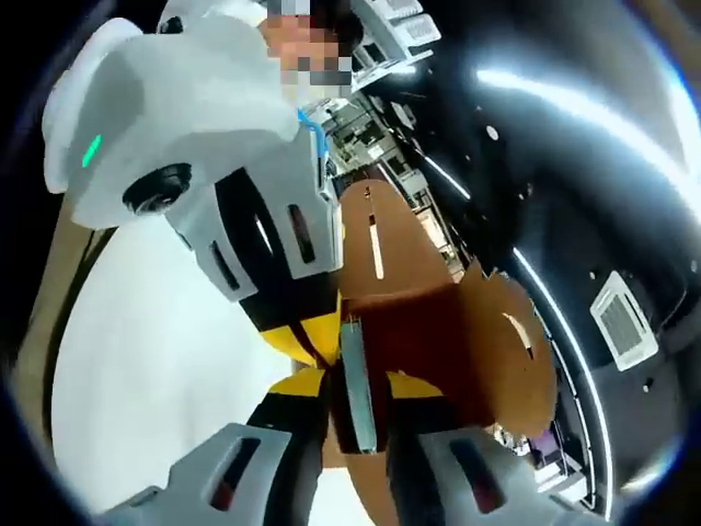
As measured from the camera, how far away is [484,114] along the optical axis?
7.306 ft

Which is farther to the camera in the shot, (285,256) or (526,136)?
(526,136)

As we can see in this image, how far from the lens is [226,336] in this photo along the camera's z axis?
22.0 cm

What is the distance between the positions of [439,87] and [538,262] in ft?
10.594

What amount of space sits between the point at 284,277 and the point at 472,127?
380.1 centimetres

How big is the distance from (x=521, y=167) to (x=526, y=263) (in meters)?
1.877

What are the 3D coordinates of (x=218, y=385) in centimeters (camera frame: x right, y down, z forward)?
(-13.5, 12.0, 17.8)

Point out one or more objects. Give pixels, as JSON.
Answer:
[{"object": "thin grey strip", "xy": [356, 384]}]

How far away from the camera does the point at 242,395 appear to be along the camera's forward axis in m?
0.195

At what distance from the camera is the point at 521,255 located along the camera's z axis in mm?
3404

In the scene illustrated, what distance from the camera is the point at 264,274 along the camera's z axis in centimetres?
10.9

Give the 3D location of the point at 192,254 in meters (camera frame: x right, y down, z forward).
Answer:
(-0.195, -0.012, 0.228)

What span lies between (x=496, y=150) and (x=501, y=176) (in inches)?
18.33

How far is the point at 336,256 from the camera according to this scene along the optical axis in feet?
0.368

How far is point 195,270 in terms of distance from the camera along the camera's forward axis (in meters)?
0.224

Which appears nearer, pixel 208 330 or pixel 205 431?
pixel 205 431

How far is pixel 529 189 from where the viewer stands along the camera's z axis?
2.290m

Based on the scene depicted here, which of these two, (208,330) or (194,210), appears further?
(208,330)
